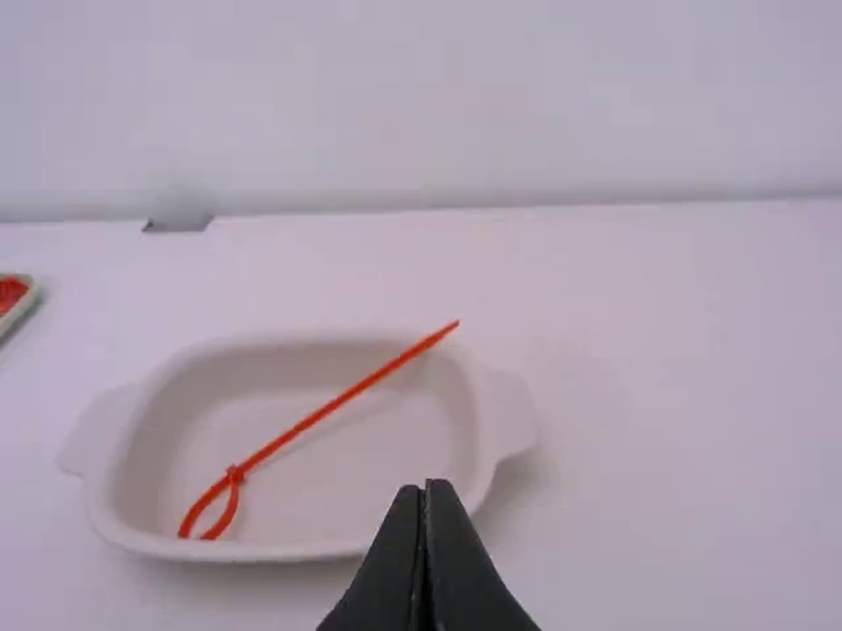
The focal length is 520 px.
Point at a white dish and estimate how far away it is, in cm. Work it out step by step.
Location: (155, 439)
Opposite edges: (61, 465), (533, 432)
Size in pixels = √((533 − 61)² + (465 − 432)²) = 473 px
Actual size ≈ 23.2 cm
Depth = focal length × actual size ÷ size in pixels = 520 × 23.2 ÷ 473 = 25.5 cm
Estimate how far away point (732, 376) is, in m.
0.34
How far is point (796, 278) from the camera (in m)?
0.43
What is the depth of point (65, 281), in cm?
45.1
